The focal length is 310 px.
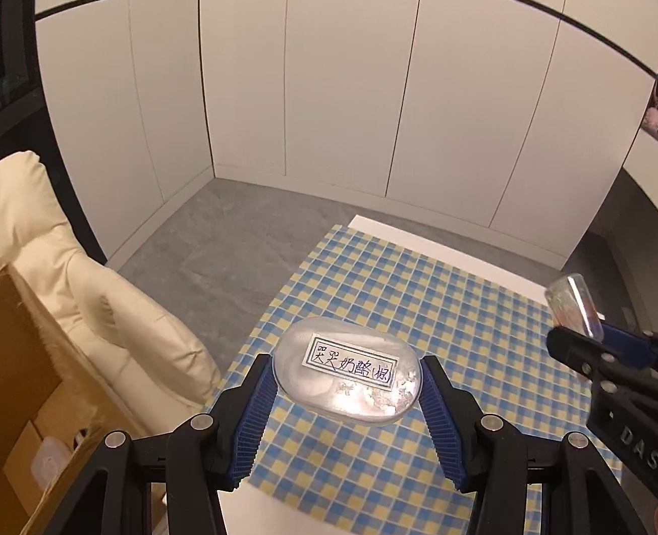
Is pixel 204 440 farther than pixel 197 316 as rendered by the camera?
No

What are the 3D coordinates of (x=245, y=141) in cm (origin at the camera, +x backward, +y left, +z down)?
(-132.1, 39.1, -58.6)

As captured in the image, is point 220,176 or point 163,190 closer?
point 163,190

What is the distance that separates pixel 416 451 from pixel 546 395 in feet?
0.698

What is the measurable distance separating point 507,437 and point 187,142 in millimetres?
1498

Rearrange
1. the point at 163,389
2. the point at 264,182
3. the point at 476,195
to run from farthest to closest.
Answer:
the point at 264,182 > the point at 476,195 > the point at 163,389

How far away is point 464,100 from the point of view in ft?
2.912

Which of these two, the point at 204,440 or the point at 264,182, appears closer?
the point at 204,440

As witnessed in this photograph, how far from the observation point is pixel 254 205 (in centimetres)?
134.5

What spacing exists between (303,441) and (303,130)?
3.876 ft

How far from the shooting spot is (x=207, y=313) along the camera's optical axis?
0.942m

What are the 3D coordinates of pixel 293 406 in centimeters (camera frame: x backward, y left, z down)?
(-32.3, 4.1, 15.5)

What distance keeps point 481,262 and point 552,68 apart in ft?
2.704

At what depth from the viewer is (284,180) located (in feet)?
4.618

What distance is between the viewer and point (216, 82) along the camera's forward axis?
44.76 inches

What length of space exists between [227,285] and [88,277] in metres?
0.678

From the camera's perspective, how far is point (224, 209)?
4.335 feet

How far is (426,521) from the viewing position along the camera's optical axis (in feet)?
0.750

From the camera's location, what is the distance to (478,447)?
0.205 feet

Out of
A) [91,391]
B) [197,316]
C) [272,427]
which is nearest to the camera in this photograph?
[91,391]

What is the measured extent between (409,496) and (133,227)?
1284 mm

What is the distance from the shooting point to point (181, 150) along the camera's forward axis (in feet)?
4.011

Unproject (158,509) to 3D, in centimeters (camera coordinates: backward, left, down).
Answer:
(-22.9, 19.9, 26.7)
